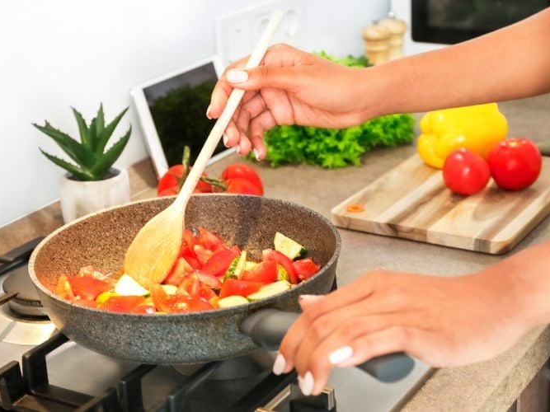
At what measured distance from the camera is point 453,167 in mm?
1379

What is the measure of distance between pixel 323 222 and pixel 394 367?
0.41 meters

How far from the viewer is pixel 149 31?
59.8 inches

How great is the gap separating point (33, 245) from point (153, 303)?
1.13 feet

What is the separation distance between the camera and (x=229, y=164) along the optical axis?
1.64m

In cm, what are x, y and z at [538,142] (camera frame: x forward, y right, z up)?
(166, 47, 11)

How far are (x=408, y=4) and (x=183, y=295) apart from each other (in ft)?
4.08

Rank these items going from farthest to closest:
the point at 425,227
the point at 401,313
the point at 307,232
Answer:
the point at 425,227, the point at 307,232, the point at 401,313

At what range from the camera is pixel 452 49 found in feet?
3.70

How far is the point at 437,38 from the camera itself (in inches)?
72.8

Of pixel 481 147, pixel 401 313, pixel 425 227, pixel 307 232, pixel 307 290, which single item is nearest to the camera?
pixel 401 313

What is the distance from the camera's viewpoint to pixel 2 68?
128 centimetres

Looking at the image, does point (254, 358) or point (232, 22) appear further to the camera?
point (232, 22)

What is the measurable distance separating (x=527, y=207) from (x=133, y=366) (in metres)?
0.64

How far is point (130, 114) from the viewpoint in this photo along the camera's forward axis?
1526 mm

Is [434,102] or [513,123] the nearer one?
[434,102]

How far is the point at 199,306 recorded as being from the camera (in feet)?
3.10

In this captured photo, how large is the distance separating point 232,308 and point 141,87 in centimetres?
75

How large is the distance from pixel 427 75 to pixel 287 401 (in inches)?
17.3

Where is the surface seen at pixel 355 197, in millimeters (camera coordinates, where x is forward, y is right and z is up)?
(1402, 122, 13)

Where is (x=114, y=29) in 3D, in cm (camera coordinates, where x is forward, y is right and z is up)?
(145, -25, 27)

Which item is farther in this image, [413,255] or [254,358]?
[413,255]

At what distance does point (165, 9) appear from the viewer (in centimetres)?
154
